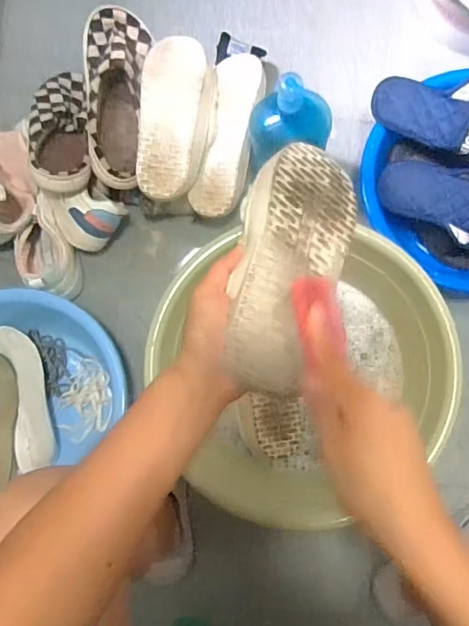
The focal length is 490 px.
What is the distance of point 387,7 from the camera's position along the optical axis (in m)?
0.848

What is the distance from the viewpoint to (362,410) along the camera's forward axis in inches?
12.14

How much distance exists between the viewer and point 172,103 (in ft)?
2.361

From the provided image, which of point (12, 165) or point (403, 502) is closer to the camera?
point (403, 502)

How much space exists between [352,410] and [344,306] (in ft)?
1.524

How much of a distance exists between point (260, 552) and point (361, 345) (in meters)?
0.363

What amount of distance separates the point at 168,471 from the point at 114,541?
5.4 cm

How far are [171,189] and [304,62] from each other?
35.6 centimetres

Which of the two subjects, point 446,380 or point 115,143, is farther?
point 115,143

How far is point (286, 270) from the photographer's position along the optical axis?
0.390 meters

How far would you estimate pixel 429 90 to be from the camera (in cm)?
72.3

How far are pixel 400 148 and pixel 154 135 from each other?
37.7cm

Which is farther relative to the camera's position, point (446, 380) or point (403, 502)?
point (446, 380)

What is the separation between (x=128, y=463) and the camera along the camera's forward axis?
337mm

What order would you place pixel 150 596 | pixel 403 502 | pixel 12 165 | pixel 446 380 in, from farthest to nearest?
pixel 12 165
pixel 150 596
pixel 446 380
pixel 403 502

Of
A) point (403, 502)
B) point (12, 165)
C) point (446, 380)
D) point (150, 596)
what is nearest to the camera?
point (403, 502)

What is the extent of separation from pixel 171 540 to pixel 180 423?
48.8 cm

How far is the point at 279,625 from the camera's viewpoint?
2.429ft

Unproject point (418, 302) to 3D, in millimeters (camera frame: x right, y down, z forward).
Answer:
(250, -14, 648)

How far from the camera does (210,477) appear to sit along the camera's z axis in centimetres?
66.9

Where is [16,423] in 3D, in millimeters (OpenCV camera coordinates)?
(-334, 173, 792)

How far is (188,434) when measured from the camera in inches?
13.94

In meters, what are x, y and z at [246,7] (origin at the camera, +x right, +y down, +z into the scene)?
(0.024, -0.534, 0.874)
